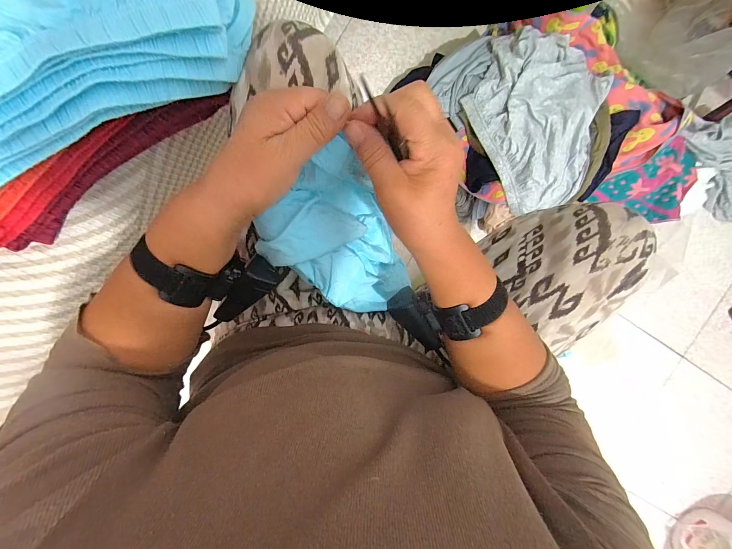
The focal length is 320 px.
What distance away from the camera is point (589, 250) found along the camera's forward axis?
334 mm

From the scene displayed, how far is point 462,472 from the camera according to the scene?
0.665ft

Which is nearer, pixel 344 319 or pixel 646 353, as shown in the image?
pixel 344 319

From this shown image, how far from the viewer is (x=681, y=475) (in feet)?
3.00

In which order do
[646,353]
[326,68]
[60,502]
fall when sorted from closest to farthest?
[60,502] → [326,68] → [646,353]

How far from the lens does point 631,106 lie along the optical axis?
67.5cm

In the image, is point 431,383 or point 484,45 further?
point 484,45

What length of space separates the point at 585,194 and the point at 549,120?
18.5 centimetres

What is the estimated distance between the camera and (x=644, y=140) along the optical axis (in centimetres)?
65.8

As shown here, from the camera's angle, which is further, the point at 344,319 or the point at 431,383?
the point at 344,319

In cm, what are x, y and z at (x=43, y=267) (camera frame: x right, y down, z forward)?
(-35.9, -0.7, 35.3)

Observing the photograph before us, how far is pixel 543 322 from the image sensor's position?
35.5 cm

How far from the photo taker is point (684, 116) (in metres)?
0.64

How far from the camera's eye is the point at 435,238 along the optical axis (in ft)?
0.79

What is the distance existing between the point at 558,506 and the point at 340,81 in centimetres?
37.2

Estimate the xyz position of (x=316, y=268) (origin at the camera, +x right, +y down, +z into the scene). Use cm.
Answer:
(-4.7, -0.6, 29.9)

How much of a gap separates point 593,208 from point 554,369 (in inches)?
7.61

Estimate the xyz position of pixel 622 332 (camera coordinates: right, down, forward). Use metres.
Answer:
(0.717, 0.162, 0.889)

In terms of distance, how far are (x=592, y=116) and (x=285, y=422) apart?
744 millimetres

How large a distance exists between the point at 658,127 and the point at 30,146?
959mm

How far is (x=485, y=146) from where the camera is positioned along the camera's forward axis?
25.37 inches

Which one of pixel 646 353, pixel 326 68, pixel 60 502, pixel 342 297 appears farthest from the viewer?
pixel 646 353

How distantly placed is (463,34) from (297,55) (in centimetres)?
63.8
